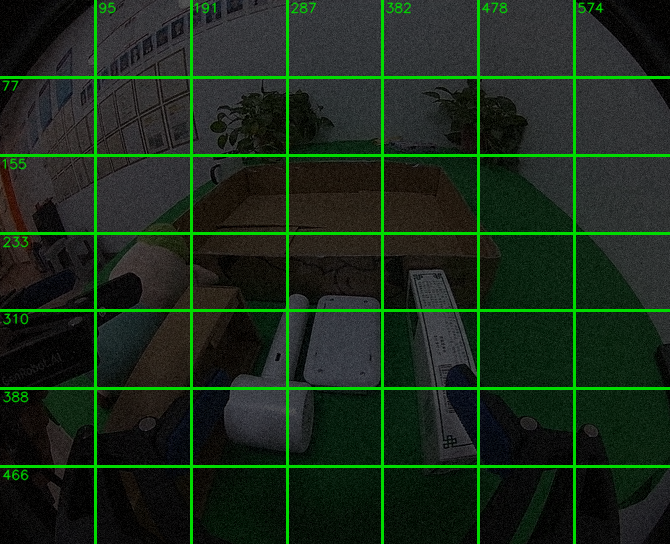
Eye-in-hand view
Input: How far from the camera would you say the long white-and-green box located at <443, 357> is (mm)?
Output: about 203 millimetres
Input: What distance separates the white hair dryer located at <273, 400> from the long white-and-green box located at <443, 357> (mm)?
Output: about 145 millimetres
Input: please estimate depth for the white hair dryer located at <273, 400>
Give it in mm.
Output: about 184 millimetres
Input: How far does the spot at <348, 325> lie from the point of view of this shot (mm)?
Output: about 286 millimetres
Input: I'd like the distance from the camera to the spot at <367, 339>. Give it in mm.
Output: about 269 millimetres
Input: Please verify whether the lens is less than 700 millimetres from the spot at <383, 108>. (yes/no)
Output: no
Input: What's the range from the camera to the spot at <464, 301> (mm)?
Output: about 312 millimetres
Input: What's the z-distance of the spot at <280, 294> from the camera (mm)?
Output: about 343 millimetres
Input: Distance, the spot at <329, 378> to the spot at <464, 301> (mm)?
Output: about 201 millimetres
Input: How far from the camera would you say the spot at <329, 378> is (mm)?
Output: about 233 millimetres
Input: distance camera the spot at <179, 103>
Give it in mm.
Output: about 1308 millimetres
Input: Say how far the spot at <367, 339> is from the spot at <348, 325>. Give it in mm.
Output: about 28 millimetres
